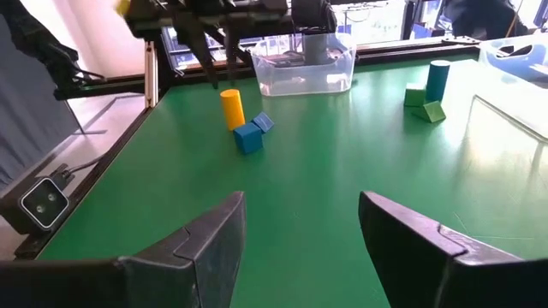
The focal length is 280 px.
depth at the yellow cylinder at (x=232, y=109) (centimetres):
44
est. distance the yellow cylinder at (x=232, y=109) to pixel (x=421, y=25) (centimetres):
299
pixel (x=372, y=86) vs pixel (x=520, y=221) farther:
pixel (x=372, y=86)
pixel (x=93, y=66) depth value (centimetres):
332
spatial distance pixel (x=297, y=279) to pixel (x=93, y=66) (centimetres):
399
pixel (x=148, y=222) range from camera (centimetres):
31
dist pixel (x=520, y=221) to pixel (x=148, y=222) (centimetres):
38
